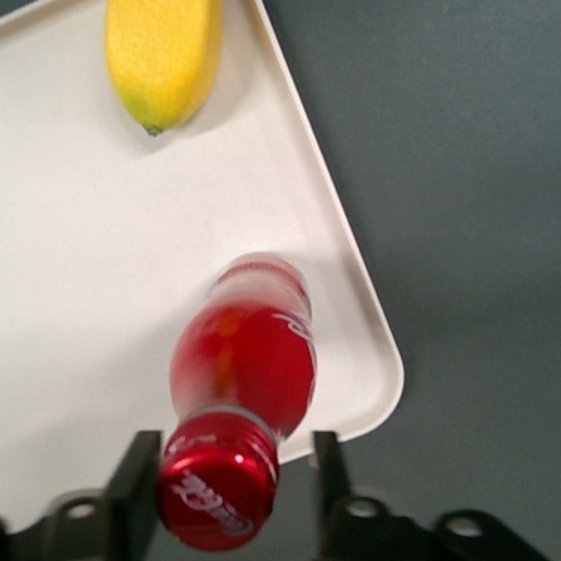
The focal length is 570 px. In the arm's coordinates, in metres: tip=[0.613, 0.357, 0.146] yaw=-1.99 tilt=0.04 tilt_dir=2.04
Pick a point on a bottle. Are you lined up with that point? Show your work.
Bottle: pixel (245, 355)
Going straight down, the gripper lands at: (229, 461)
Error right in the picture ≈ 0.003 m
Error up in the picture ≈ 0.022 m
Picture right, in the arm's axes = (cos(yaw), sin(yaw)) = (cos(-1.99), sin(-1.99)) = (-0.407, -0.913)
Picture up, in the arm's axes = (-sin(yaw), cos(yaw)) = (0.913, -0.407)
Move = error right × picture right + error up × picture up = 0.003 × (-0.407, -0.913) + 0.022 × (0.913, -0.407) = (0.019, -0.012) m
Target = tip + move = (0.613, 0.357) + (0.019, -0.012) = (0.632, 0.345) m
Length of the move = √(0.019² + (-0.012)²) = 0.022 m
Lined up (within 0.02 m)? 0.022 ≥ 0.02, so no
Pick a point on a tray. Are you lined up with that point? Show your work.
Tray: pixel (8, 281)
Going straight down, the gripper lands at: (229, 461)
Error right in the picture ≈ -0.134 m
Error up in the picture ≈ 0.023 m
Picture right, in the arm's axes = (cos(yaw), sin(yaw)) = (cos(-1.99), sin(-1.99)) = (-0.407, -0.913)
Picture up, in the arm's axes = (-sin(yaw), cos(yaw)) = (0.913, -0.407)
Move = error right × picture right + error up × picture up = -0.134 × (-0.407, -0.913) + 0.023 × (0.913, -0.407) = (0.076, 0.113) m
Target = tip + move = (0.613, 0.357) + (0.076, 0.113) = (0.689, 0.470) m
Length of the move = √(0.076² + 0.113²) = 0.136 m
Lined up (within 0.02 m)? 0.136 ≥ 0.02, so no
